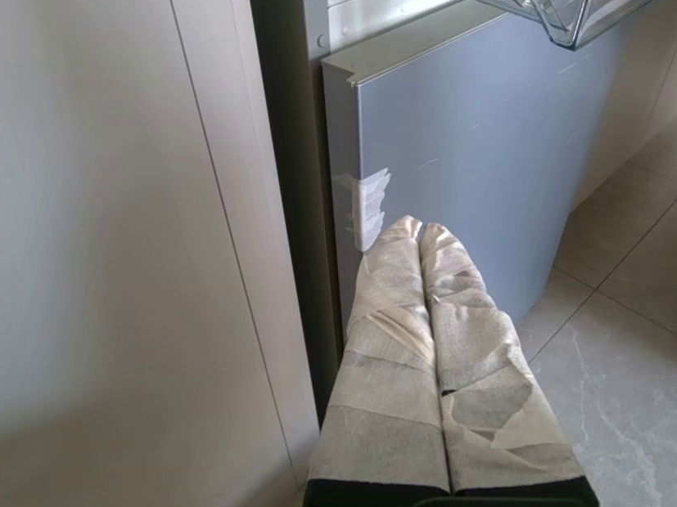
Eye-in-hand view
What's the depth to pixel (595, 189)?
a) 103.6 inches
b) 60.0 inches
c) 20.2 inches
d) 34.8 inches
b
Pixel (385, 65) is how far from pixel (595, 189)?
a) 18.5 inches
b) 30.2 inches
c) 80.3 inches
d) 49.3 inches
d
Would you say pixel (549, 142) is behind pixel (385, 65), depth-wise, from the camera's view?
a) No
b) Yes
b
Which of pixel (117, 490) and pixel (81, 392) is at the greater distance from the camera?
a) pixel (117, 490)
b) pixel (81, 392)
a
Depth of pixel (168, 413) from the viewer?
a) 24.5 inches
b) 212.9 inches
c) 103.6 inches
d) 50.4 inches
a
